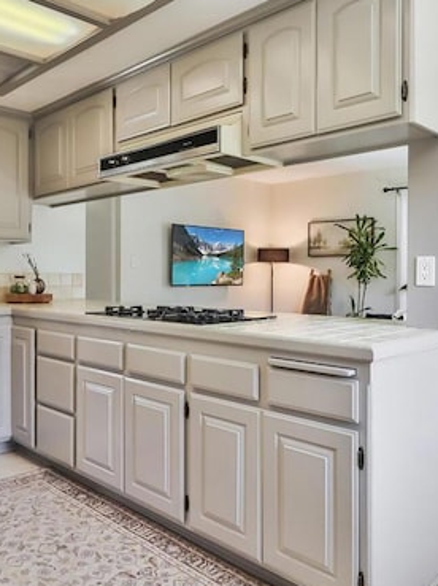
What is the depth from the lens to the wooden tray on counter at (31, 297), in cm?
355.4
